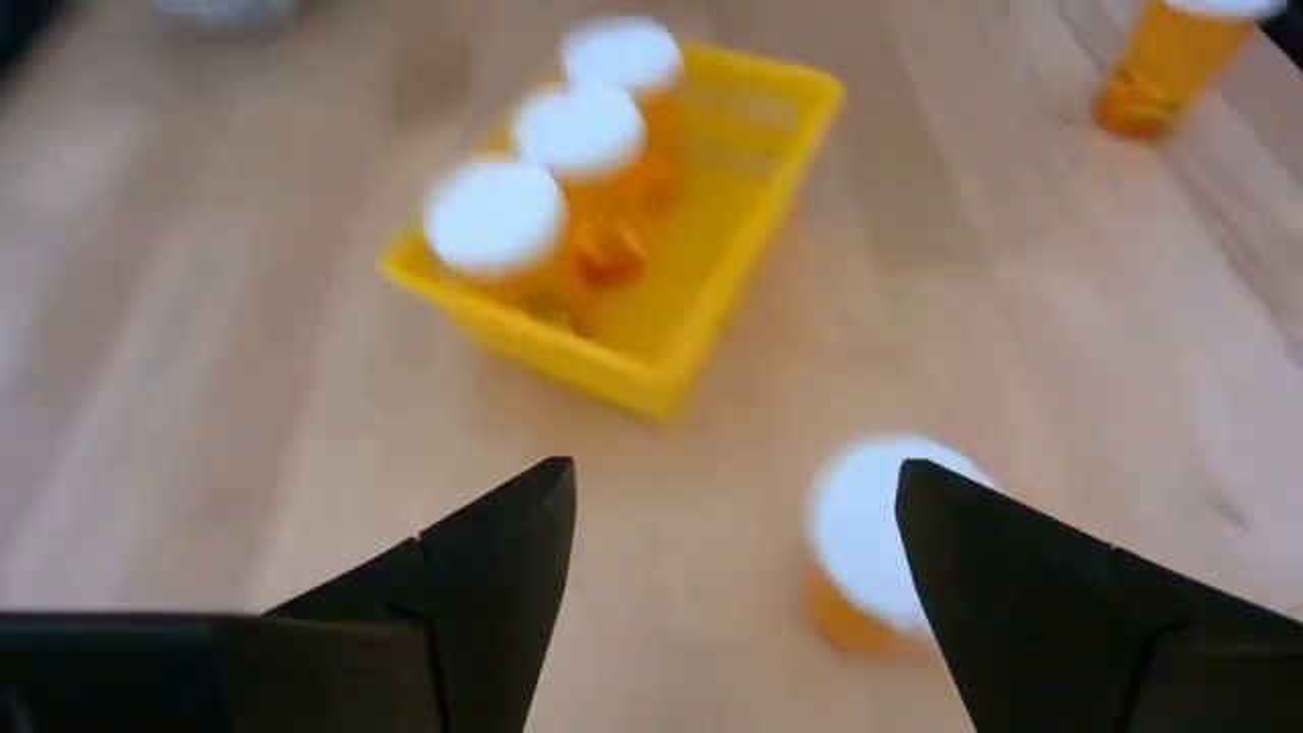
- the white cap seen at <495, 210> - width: 4.3cm
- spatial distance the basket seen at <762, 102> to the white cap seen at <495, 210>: 12.7cm
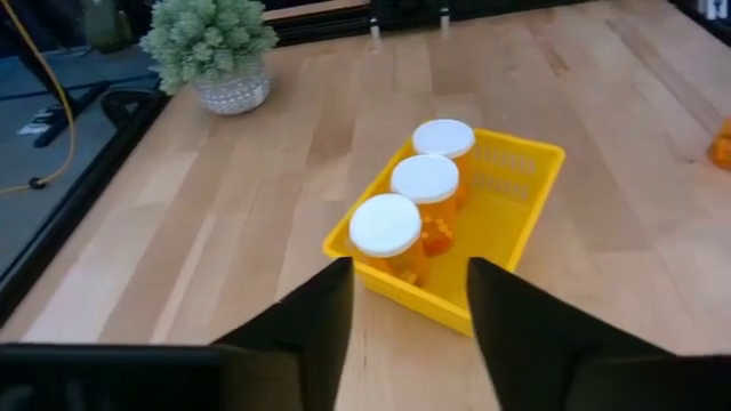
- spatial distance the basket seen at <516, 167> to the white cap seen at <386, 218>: 12.7cm
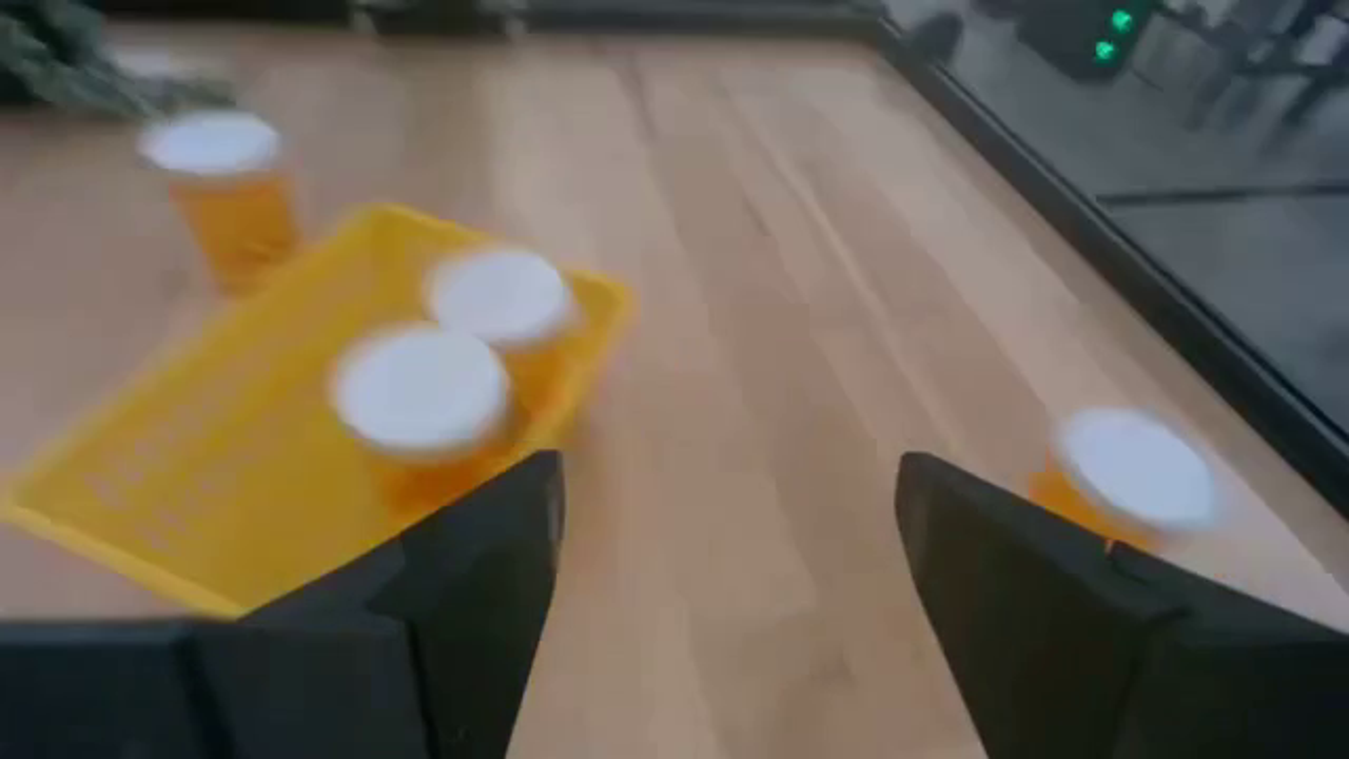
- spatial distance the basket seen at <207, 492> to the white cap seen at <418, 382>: 8.6cm
